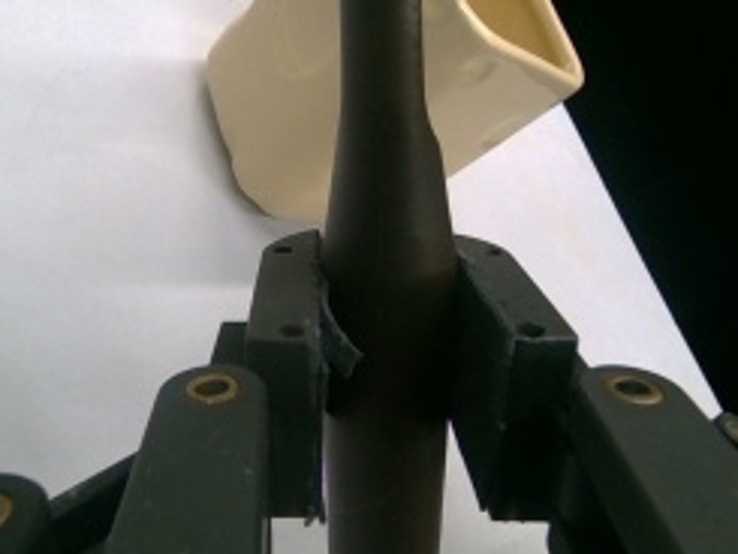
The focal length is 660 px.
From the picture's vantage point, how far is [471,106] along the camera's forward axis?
20.9cm

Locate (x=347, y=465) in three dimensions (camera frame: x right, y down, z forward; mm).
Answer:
(-3, 26, 89)

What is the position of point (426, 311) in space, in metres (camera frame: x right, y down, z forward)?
(0.007, 0.005, 0.088)

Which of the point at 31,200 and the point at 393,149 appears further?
the point at 31,200

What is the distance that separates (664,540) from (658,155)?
4.108 ft

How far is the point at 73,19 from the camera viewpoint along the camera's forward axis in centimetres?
22.8

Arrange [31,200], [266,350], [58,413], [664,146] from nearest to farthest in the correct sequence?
1. [266,350]
2. [58,413]
3. [31,200]
4. [664,146]

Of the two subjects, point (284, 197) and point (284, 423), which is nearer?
point (284, 423)

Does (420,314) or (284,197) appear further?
(284,197)

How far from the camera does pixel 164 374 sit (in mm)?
191

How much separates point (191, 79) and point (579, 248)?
12.23 inches

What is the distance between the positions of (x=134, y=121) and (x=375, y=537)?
0.185m

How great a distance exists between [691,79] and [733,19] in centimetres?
10.4

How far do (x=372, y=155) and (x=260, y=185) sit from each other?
0.160 meters

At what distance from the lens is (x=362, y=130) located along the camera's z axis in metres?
0.080

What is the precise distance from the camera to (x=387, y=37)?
76mm

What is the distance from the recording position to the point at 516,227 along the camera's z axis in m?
0.417

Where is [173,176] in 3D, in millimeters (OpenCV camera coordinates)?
(-70, -36, 229)

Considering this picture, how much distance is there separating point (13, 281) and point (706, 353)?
118.7 cm

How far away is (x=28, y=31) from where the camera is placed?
211 mm

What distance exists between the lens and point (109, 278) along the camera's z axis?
19.3 cm

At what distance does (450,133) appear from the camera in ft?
0.717

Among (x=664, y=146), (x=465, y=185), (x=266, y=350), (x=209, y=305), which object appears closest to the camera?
(x=266, y=350)
